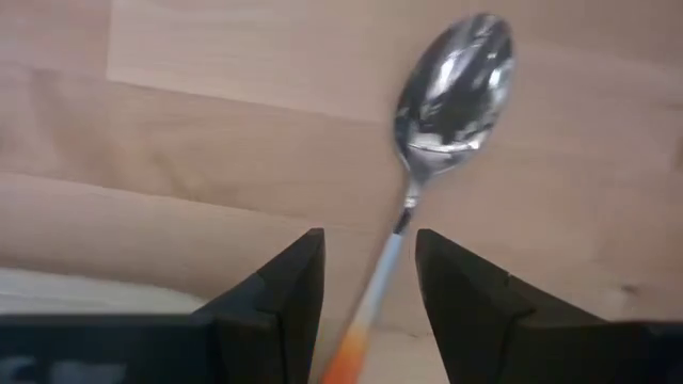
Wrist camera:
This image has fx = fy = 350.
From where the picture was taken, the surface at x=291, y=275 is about 2.8 inches away.
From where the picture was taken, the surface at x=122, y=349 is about 1.3 inches away.
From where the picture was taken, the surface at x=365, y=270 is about 6.6 inches away.
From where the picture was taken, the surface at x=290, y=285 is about 2.7 inches away.
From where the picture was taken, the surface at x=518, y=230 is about 6.5 inches away.
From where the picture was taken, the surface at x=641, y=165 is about 6.4 inches away.
